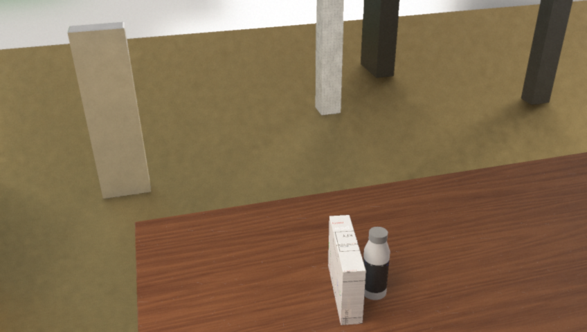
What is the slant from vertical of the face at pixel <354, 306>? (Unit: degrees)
0 deg
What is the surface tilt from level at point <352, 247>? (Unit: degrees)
0 deg
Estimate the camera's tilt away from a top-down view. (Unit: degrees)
61 deg
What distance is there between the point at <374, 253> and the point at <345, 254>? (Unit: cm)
5.5 cm
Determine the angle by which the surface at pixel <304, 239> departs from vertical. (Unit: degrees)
90 deg
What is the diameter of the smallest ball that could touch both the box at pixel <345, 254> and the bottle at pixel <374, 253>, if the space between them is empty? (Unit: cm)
1.3 cm
